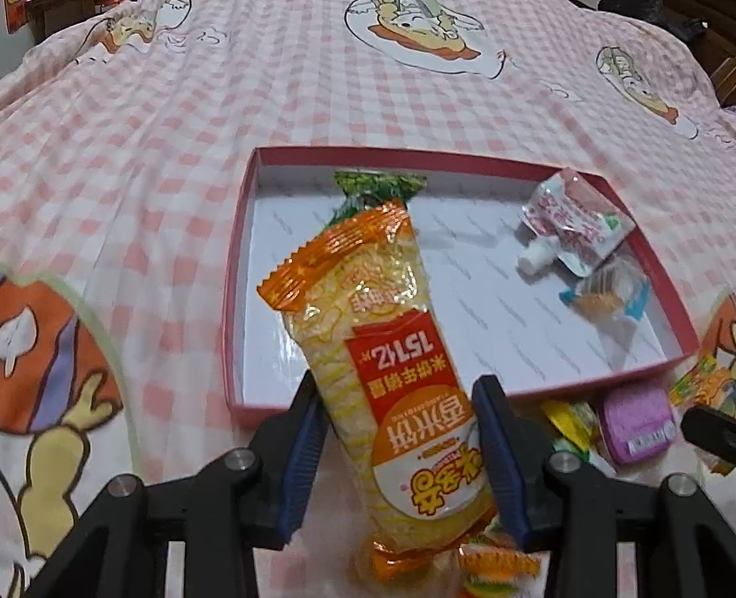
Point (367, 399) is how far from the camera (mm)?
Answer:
98 mm, roughly.
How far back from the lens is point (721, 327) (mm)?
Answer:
Roughly 230 mm from the viewpoint.
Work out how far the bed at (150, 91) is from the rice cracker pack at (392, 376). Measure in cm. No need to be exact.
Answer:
The distance is about 42 cm.
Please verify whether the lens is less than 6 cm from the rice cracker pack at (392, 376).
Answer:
nope
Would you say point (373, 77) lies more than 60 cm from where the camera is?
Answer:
nope
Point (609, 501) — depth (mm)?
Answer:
The depth is 60 mm.
